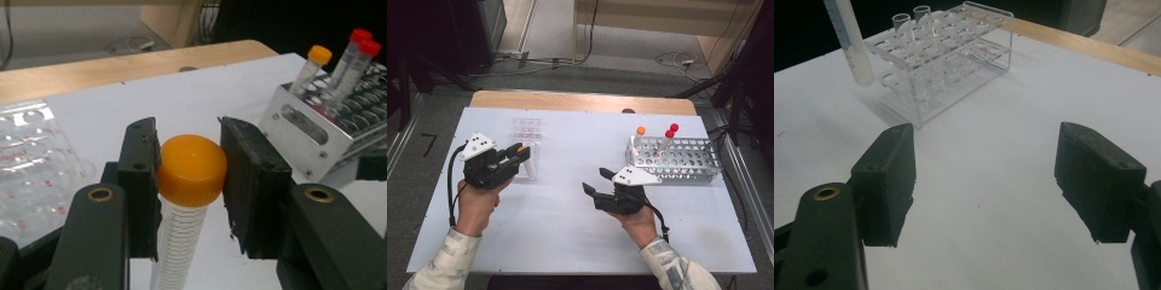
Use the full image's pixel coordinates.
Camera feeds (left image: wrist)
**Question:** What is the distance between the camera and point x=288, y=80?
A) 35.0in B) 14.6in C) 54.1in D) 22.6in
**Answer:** D) 22.6in

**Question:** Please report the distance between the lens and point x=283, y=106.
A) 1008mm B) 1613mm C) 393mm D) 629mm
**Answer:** C) 393mm

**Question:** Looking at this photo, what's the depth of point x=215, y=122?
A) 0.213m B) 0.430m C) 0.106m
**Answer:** B) 0.430m

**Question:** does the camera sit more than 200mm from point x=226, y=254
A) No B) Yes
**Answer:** B) Yes

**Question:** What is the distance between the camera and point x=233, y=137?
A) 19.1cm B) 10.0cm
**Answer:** B) 10.0cm

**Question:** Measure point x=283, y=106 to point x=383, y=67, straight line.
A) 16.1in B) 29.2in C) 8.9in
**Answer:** C) 8.9in

